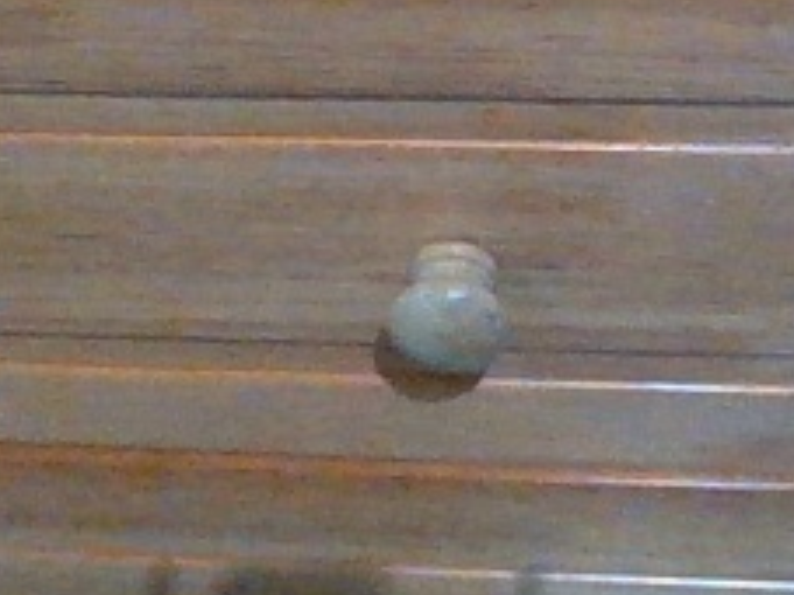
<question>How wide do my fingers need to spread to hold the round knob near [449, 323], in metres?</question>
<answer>About 0.021 metres.</answer>
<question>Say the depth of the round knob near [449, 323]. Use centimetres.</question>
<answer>About 27.2 centimetres.</answer>
